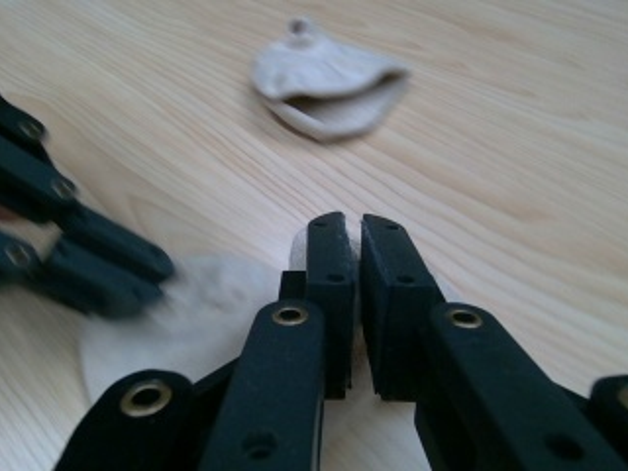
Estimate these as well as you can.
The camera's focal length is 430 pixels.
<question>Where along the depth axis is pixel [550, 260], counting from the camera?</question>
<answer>7.3 in</answer>
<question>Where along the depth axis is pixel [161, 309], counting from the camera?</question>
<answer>6.2 in</answer>
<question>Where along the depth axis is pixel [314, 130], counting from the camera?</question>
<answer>8.7 in</answer>
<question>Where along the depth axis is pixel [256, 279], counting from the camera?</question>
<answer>6.6 in</answer>
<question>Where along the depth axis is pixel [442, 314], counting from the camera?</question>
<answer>2.8 in</answer>
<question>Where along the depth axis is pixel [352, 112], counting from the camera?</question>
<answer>9.2 in</answer>
